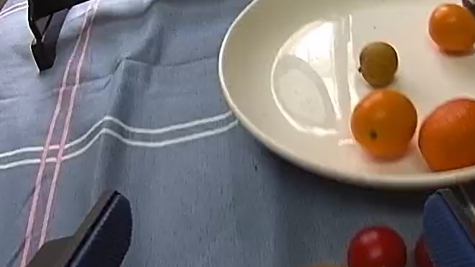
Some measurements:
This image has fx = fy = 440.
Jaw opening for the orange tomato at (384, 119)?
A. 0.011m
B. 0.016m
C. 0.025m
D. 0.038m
D
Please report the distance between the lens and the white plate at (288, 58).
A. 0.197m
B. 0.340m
B
